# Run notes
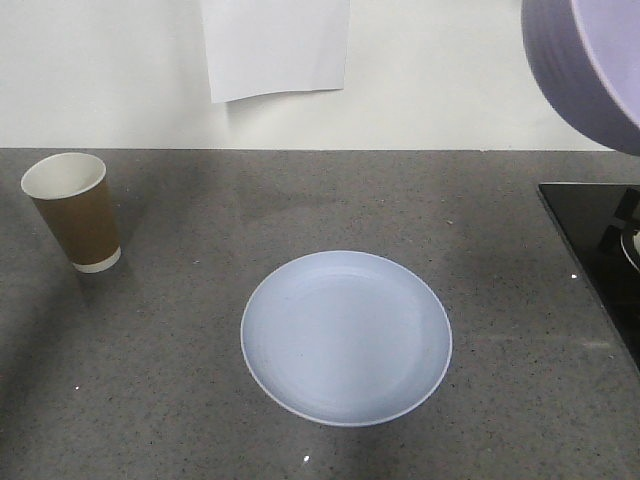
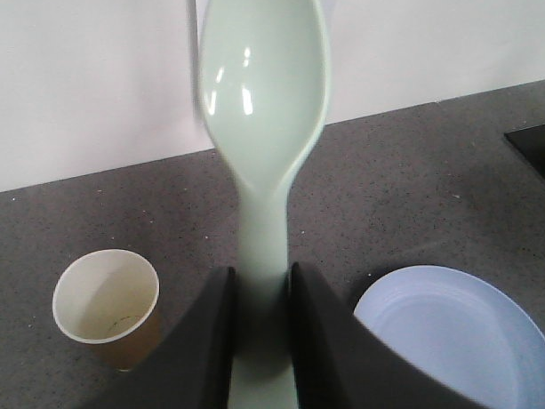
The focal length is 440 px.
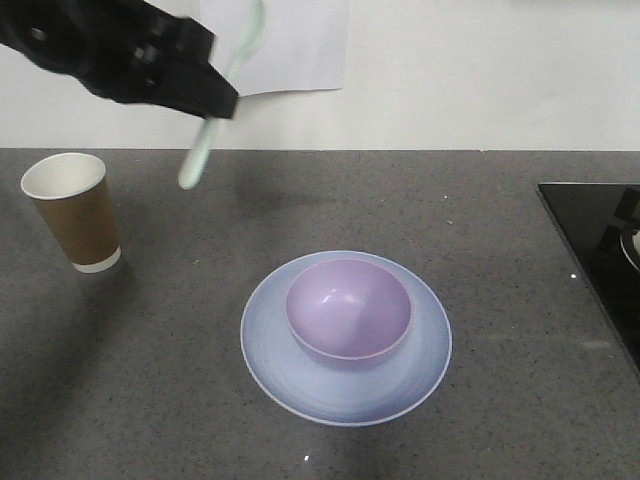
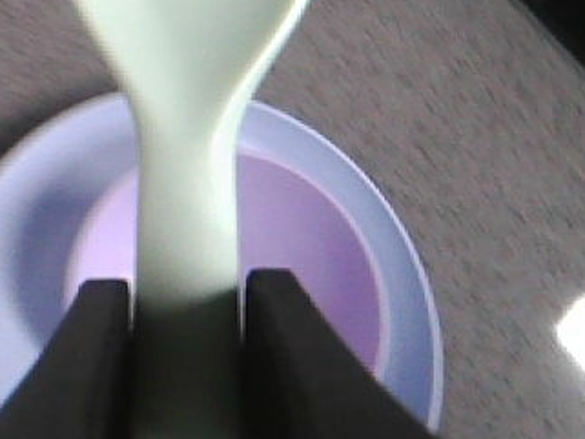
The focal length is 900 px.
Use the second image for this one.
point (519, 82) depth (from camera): 76.7 cm
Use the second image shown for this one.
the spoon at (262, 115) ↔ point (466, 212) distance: 56.3 cm
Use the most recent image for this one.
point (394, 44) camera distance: 50.1 cm
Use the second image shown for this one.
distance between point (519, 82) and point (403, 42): 28.5 cm
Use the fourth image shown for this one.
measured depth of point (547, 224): 50.8 cm
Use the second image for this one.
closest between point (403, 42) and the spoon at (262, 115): The spoon at (262, 115)
